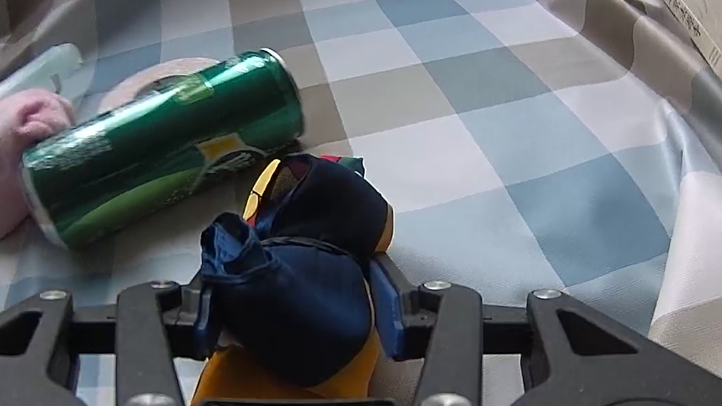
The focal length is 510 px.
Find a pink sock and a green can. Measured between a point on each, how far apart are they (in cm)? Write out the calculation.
Pink sock: pixel (19, 119), depth ≈ 22.8 cm
Green can: pixel (94, 178), depth ≈ 21.3 cm
Offset across the image ≈ 5.7 cm
Depth offset = 22.8 − 21.3 = 1.5 cm
Straight-line distance = √(offset across the image² + depth offset²) = √(5.7² + 1.5²) = 5.9 cm
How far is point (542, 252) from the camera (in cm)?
18.5
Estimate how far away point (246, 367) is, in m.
0.12
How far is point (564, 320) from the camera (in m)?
0.09
